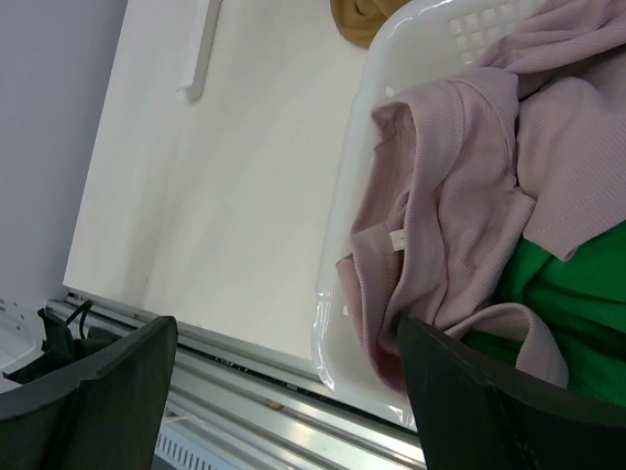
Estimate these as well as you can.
Query: Tell me the sideways offset of the green garment near (584, 296) relative to the end effector.
Result: 0.138 m right
Query: Sideways distance, fingertips to the pink cloth near (496, 153)?
Result: 0.109 m right
Query: Is the laundry basket near (430, 39) inside 0.1 m of the manipulator's finger tips? Answer yes or no.
Result: no
Query: How far in the gripper's pointing direction does the pink cloth near (496, 153) lie beyond the fingertips?
Result: 0.107 m
Query: how far ahead of the gripper tips is the green garment near (584, 296) along its axis
Result: 0.036 m
